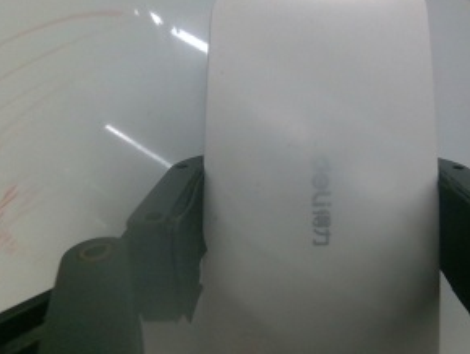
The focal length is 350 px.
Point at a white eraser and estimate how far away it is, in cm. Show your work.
Pixel: (320, 268)
Edge pixels: (205, 161), (436, 161)
Span in the image = 436 - 205 = 231 px
True span ~ 5.7 cm
Depth = focal length * true span / span in the image = 350 * 5.7 / 231 = 8.6 cm
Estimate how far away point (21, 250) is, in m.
0.122
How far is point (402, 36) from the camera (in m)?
0.091
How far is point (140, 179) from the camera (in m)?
0.137
